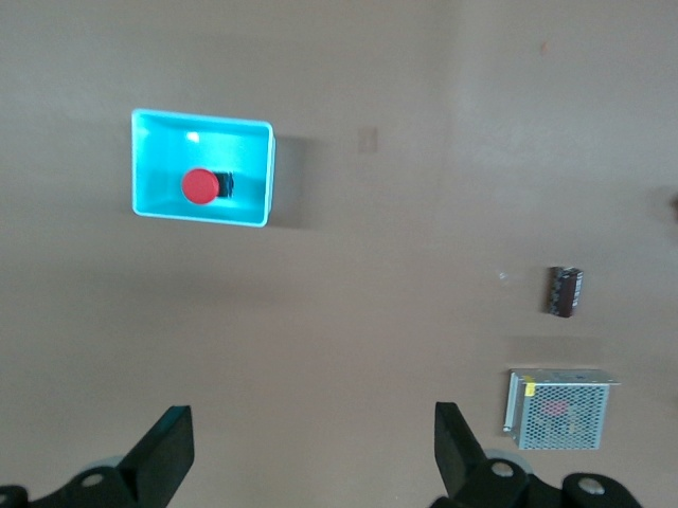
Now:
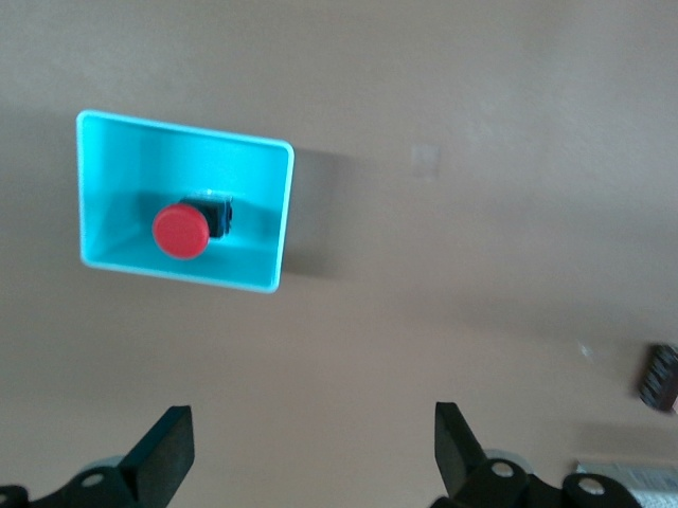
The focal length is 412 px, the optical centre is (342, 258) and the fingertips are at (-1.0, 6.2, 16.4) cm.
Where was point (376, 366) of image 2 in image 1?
[345, 295]
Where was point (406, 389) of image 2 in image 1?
[369, 314]
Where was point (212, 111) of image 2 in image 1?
[218, 112]
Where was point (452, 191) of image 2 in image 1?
[389, 158]
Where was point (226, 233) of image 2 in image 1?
[229, 195]
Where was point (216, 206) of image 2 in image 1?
[223, 174]
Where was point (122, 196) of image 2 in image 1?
[159, 171]
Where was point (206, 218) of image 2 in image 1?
[216, 177]
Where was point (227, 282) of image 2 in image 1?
[231, 221]
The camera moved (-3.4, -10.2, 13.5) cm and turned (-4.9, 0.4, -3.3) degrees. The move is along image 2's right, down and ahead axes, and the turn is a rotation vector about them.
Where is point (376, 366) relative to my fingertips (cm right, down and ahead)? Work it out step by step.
Same point in image 1: (345, 295)
Lens distortion: small
Corrected for the turn = (345, 295) rotated by (4.9, -0.4, 3.3) degrees = (341, 260)
Shift in y = 260 − 366 = -106 px
Pixels from centre = 260 − 258 = 2 px
Depth = (focal length × move down − pixels from centre × move ahead) ÷ shift = (412 × (-10.2) − 2 × 13.5) ÷ (-106) = (-4202.4 − 27) ÷ (-106) = -4229.4 ÷ (-106) = 39.9 cm
Right of the camera = (x − centre x) × depth ÷ focal length = (376 − 342) × 39.9 ÷ 412 = 3.3 cm
Down from the camera = (y − centre y) × depth ÷ focal length = (366 − 258) × 39.9 ÷ 412 = 10.5 cm
From the fingertips = (right, down, depth) − fingertips = (3.3, 10.5, 39.9) − (-1.0, 6.2, 16.4) = (4.3, 4.3, 23.5) cm
Would closing now pinch that exact spot? no
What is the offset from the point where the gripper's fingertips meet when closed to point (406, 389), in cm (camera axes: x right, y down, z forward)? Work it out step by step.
Same point in image 1: (369, 314)
Lens distortion: small
Corrected for the turn = (369, 314) rotated by (4.9, -0.4, 3.3) degrees = (364, 280)
Shift in y = 280 − 389 = -109 px
Pixels from centre = 280 − 258 = 22 px
Depth = (focal length × move down − pixels from centre × move ahead) ÷ shift = (412 × (-10.2) − 22 × 13.5) ÷ (-109) = (-4202.4 − 297) ÷ (-109) = -4499.4 ÷ (-109) = 41.3 cm
Right of the camera ≈ 6.4 cm
Down from the camera ≈ 13.3 cm
From the fingertips = (right, down, depth) − fingertips = (6.4, 13.3, 41.3) − (-1.0, 6.2, 16.4) = (7.4, 7.1, 24.9) cm
Would closing now pinch that exact spot? no
